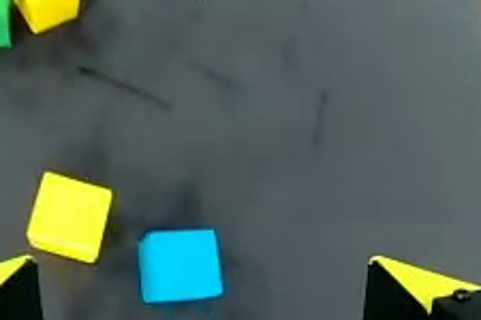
From the camera's view, does the yellow cube at (69,216) sit to the right or to the left of the blue cube at (178,261)?
Left.
In terms of width, is the blue cube at (178,261) larger than 0.08 m?
No.
